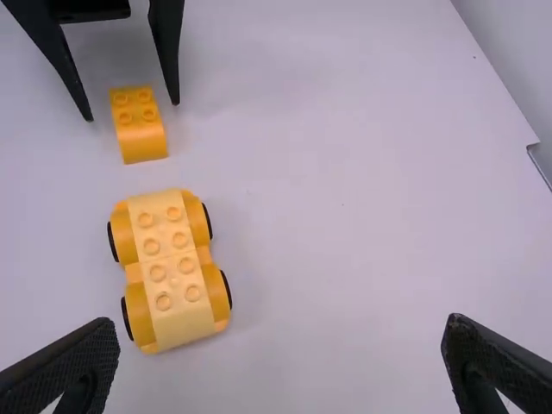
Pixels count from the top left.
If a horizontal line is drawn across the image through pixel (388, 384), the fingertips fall above it.
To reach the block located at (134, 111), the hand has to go left.
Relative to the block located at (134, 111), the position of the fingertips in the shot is lower.
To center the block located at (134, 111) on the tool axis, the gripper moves 10 centimetres to the left and 3 centimetres up.
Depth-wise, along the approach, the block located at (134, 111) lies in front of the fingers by 17 centimetres.
